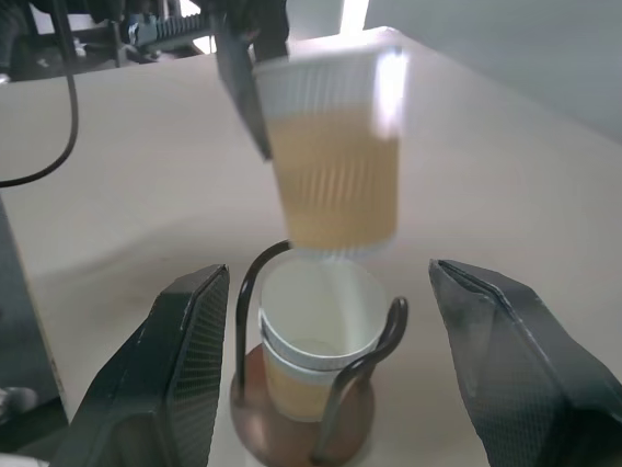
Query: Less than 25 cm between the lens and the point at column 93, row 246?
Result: no
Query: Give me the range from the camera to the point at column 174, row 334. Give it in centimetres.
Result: 6.8 cm
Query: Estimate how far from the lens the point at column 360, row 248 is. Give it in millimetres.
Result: 207 mm
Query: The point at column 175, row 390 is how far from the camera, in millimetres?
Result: 62 mm
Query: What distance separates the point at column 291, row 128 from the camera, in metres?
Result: 0.179 m
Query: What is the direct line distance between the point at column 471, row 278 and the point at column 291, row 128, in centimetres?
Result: 11.4 cm
